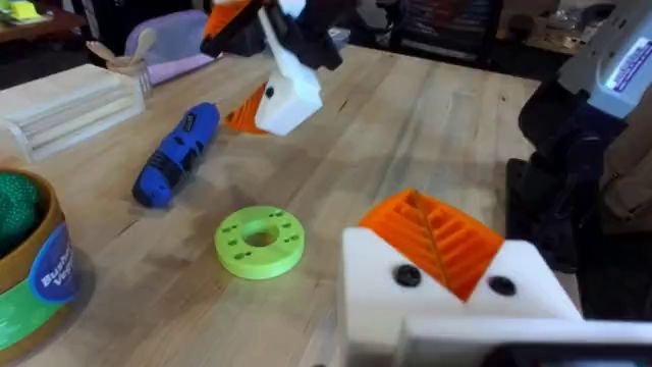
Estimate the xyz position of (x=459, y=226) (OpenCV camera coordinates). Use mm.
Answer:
(51, 15, 138)

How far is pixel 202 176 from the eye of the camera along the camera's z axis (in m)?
0.470

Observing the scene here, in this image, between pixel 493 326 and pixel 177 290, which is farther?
pixel 177 290

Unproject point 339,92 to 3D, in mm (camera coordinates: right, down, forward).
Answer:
(32, -181, 705)

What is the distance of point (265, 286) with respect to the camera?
1.129 ft

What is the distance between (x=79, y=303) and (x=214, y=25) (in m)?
0.276

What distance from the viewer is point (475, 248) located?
0.128 metres

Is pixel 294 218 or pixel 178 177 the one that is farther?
pixel 178 177

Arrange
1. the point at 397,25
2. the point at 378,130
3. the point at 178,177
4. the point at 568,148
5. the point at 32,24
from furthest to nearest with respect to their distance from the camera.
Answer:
the point at 397,25, the point at 32,24, the point at 378,130, the point at 178,177, the point at 568,148

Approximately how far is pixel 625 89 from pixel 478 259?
1.057ft

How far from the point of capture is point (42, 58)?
2645 mm

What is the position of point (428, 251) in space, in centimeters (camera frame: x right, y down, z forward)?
(3.6, 2.2, 12.8)

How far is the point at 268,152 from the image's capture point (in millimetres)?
525

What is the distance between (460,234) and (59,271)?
0.290m

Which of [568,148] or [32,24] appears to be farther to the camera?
[32,24]

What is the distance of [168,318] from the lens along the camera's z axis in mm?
313

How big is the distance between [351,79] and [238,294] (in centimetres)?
55.2

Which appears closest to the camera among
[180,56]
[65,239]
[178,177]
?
[65,239]

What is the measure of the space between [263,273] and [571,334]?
0.282 m

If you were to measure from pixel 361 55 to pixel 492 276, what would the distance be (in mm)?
846

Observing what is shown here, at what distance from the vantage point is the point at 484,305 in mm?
105

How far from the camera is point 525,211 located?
0.434 metres

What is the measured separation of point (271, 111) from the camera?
1.116 ft
